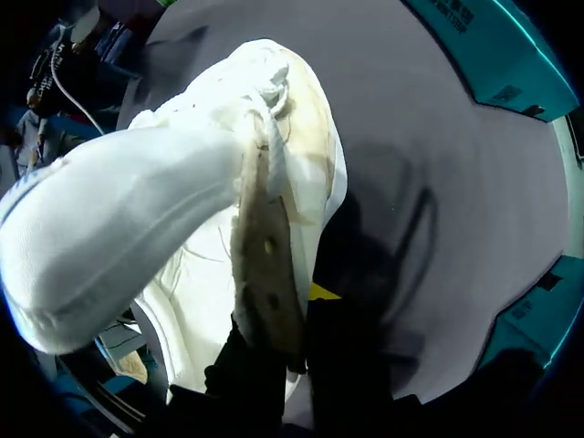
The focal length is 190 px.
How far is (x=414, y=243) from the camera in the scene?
15.5 centimetres

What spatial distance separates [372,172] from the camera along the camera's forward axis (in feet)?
0.538

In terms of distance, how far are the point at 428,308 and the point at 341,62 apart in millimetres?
286

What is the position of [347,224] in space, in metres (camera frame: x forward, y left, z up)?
(0.169, -0.046, -0.013)

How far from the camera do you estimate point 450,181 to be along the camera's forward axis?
5.76 inches

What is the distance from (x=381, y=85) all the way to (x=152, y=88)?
1.248 ft

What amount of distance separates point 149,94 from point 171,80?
0.214ft

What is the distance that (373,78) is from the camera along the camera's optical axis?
0.528 feet

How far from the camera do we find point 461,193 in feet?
0.470

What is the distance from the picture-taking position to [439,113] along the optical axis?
0.479 ft

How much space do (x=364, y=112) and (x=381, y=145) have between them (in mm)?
38

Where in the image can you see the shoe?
[119, 220]

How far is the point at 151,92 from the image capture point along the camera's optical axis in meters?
0.234

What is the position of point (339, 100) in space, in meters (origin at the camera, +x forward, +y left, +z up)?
(0.169, -0.044, 0.109)

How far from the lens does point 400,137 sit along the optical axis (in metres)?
0.158
